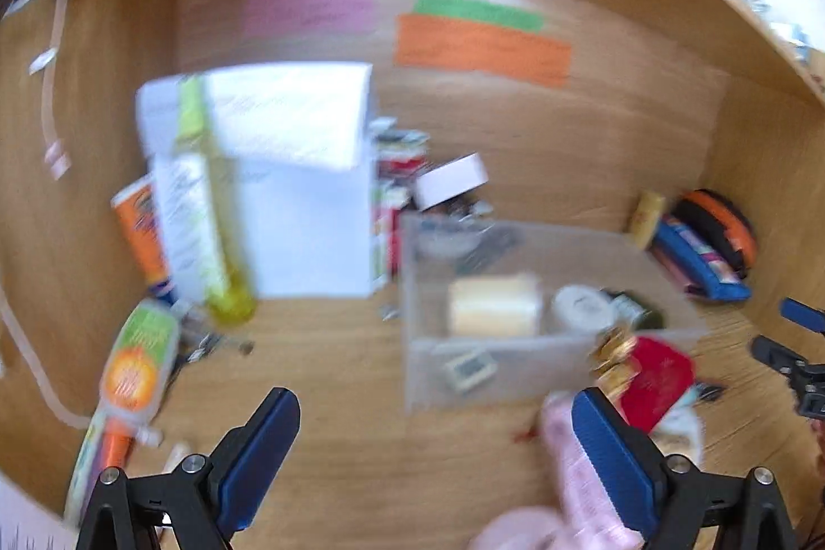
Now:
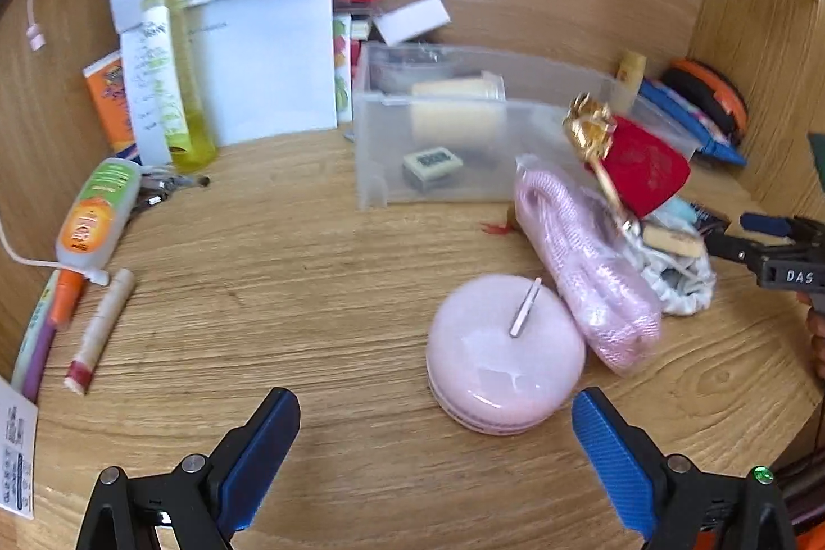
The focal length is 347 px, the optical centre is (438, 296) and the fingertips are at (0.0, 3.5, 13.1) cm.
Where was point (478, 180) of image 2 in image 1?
[508, 384]
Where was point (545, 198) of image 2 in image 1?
[566, 432]
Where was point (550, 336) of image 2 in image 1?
out of view
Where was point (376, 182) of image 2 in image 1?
[421, 395]
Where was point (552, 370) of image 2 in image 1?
out of view
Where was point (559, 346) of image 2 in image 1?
out of view
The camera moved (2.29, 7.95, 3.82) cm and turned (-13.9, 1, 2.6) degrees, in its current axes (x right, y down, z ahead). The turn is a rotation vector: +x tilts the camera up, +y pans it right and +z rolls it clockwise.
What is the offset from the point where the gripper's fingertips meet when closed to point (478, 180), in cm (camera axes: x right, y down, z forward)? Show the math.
In image 1: (508, 384)
Lens distortion: too large to triangulate
Depth by eye ≈ 21.0 cm
Right of the camera ≈ 2.6 cm
Down from the camera ≈ -7.3 cm
From the fingertips = (right, down, depth) - fingertips = (2.6, -7.3, 21.0) - (0.0, 3.5, 13.1) = (2.6, -10.8, 7.9) cm
Is that point where the fingertips would close? no
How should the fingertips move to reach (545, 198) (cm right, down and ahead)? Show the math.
In image 1: (566, 432)
Lens distortion: too large to triangulate
Depth by eye ≈ 15.6 cm
Right of the camera ≈ 5.1 cm
Down from the camera ≈ -4.7 cm
From the fingertips = (right, down, depth) - fingertips = (5.1, -4.7, 15.6) - (0.0, 3.5, 13.1) = (5.1, -8.2, 2.5) cm
Is that point where the fingertips would close? no
